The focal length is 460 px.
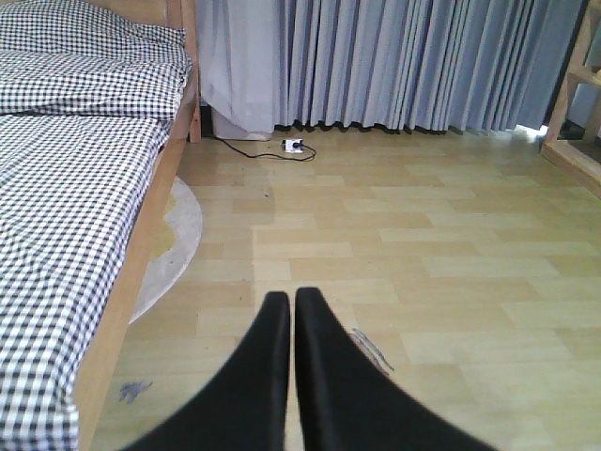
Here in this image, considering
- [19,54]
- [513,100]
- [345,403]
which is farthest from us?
[513,100]

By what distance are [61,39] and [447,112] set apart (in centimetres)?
208.0

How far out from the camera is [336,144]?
2.685 m

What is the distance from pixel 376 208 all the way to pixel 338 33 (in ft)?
3.545

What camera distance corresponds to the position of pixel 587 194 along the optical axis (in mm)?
2293

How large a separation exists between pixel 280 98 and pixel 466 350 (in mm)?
1787

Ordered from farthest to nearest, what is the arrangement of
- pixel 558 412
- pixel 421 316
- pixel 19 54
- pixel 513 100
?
pixel 513 100
pixel 19 54
pixel 421 316
pixel 558 412

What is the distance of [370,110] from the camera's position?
109.86 inches

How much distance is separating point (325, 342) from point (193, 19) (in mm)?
2426

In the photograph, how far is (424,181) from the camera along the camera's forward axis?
7.609 feet

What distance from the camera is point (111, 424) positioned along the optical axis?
1.093 meters

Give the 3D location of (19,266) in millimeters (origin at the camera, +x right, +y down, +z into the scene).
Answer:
(-468, 102, 809)

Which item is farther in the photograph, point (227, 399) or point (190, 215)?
point (190, 215)

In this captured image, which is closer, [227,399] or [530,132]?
[227,399]

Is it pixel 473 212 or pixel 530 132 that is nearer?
pixel 473 212

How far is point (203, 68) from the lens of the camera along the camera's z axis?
8.028 feet

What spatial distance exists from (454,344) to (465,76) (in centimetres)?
186.7

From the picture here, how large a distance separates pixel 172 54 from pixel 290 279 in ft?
3.887

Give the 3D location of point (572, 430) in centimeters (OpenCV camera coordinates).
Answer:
(69.3, 55.1, 115.7)

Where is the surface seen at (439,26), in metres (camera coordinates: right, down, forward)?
(0.815, -0.996, 2.592)

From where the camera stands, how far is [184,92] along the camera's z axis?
74.15 inches

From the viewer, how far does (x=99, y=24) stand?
207.7 centimetres

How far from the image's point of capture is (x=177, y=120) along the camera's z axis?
1765mm
